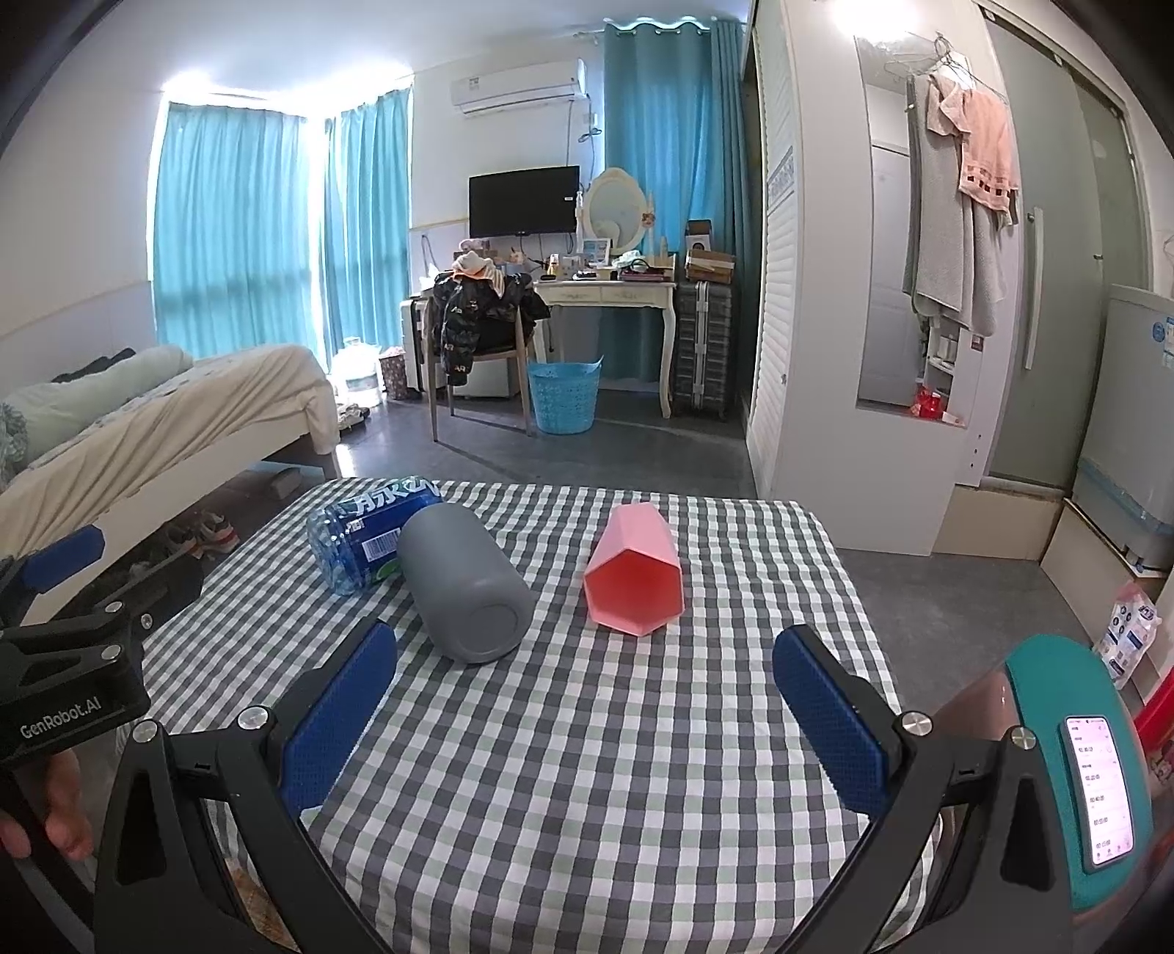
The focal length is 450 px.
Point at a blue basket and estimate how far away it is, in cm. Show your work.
Pixel: (564, 389)
Opposite edges: (565, 363), (569, 434)
Size in pixels = √((569 - 565)² + (434 - 363)²) = 71 px
True size ≈ 33.5 cm
Distance = focal length × true size / size in pixels = 450 × 33.5 / 71 = 212.3 cm
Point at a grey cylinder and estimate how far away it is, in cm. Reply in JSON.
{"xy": [475, 604], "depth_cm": 24.9}
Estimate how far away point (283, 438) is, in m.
1.37
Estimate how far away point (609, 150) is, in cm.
211.8
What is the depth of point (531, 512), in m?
0.44
